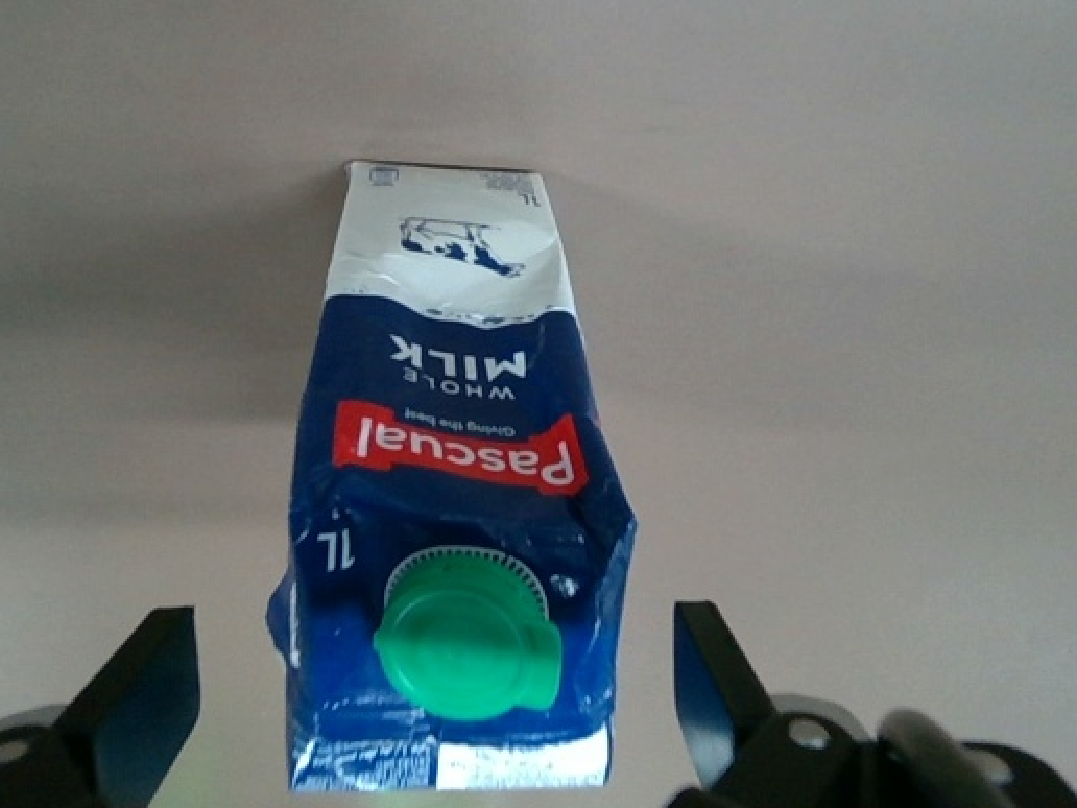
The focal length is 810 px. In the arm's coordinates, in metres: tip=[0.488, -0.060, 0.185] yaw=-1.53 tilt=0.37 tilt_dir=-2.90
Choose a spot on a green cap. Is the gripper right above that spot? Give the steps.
Green cap: at (464, 637)
Where the gripper would land: (436, 616)
Offset right in the image ≈ 0.006 m
Offset up in the image ≈ 0.014 m, after correcting for the viewing angle (in raw pixels, the point is below the landing spot)
Image right, in the arm's axes = (cos(yaw), sin(yaw)) = (cos(-1.53), sin(-1.53)) = (0.041, -0.999)
Image up, in the arm's axes = (-sin(yaw), cos(yaw)) = (0.999, 0.041)
Move = offset right × image right + offset up × image up = 0.006 × (0.041, -0.999) + 0.014 × (0.999, 0.041) = (0.014, -0.005) m
Target = tip + move = (0.488, -0.060) + (0.014, -0.005) = (0.502, -0.065) m
Distance to move = √(0.014² + (-0.005)²) = 0.015 m
Lined up (within 0.02 m)? 0.015 < 0.02, so yes
